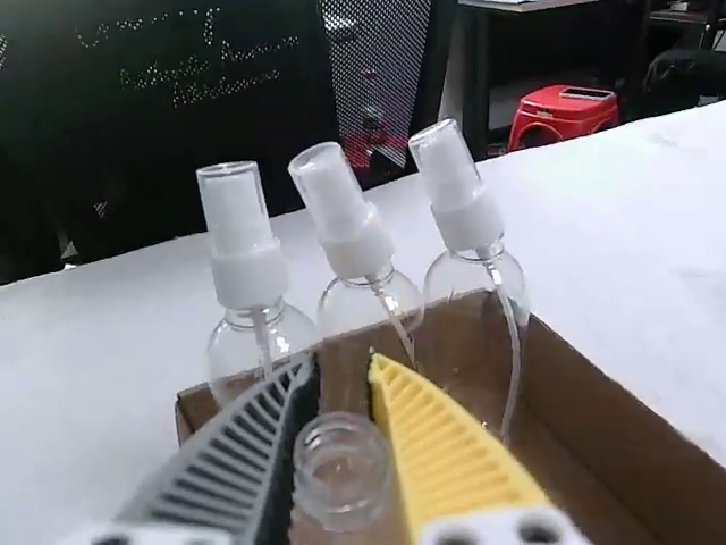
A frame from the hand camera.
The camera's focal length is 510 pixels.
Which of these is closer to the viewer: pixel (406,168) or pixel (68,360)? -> Between pixel (406,168) and pixel (68,360), the lens is nearest to pixel (68,360).
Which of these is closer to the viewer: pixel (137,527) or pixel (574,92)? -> Between pixel (137,527) and pixel (574,92), the lens is nearest to pixel (137,527).
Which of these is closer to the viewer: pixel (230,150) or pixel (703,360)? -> Between pixel (230,150) and pixel (703,360), the lens is nearest to pixel (703,360).
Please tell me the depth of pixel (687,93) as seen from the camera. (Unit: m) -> Pixel (687,93) has a depth from the camera of 1.37 m.
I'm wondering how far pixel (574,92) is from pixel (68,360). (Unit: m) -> The straight-line distance between pixel (68,360) and pixel (574,92) is 1.75 m.
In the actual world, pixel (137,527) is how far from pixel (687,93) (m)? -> A string stretched from pixel (137,527) to pixel (687,93) would measure 1.66 m.
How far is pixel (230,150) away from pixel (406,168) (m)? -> A string stretched from pixel (230,150) to pixel (406,168) would measure 0.22 m.
